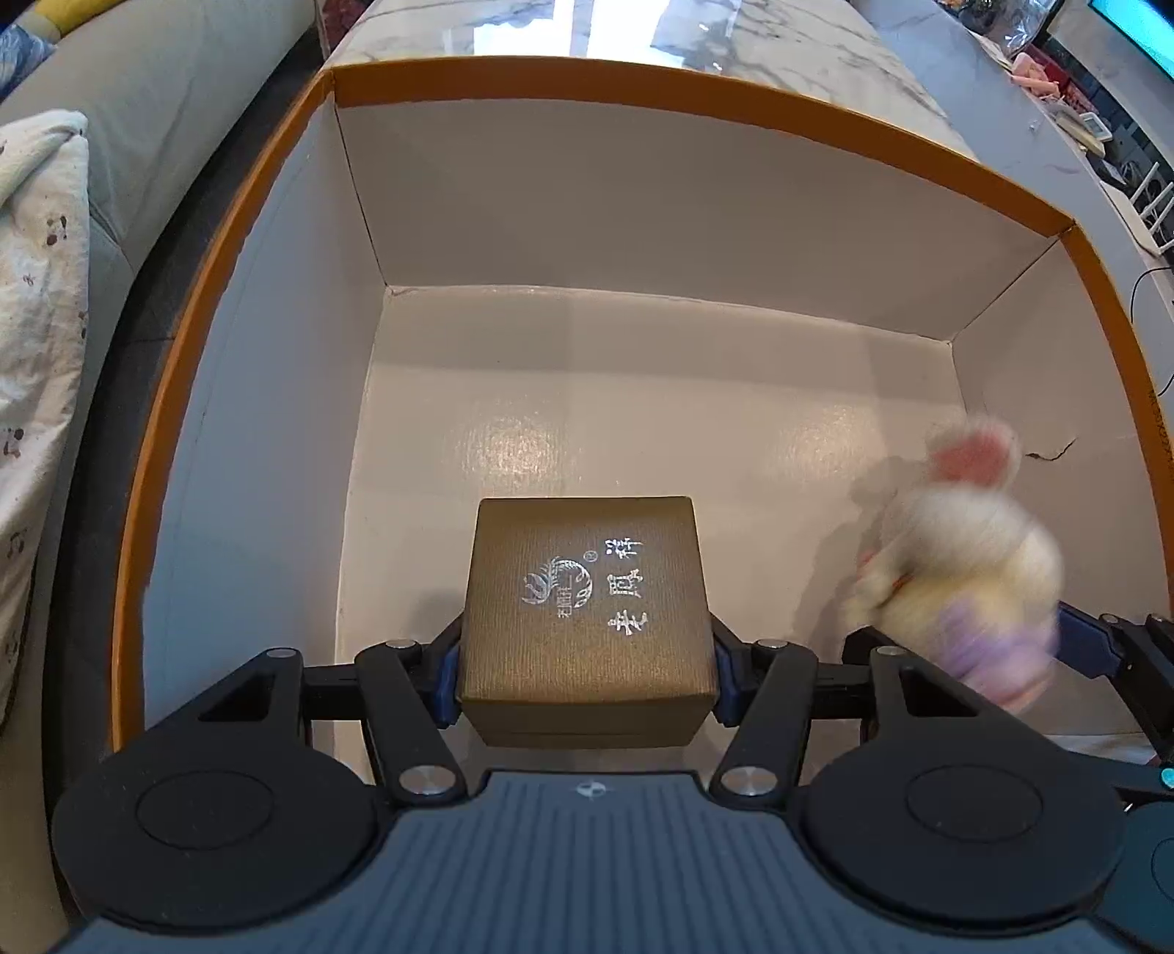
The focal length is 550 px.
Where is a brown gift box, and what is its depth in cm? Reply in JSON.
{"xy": [587, 616], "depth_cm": 10.8}
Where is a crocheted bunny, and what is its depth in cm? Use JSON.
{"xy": [961, 558], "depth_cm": 12.9}
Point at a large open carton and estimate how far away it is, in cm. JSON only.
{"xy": [704, 103], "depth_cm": 12.7}
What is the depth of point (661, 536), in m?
0.121
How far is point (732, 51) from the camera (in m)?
0.335
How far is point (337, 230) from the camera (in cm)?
14.7
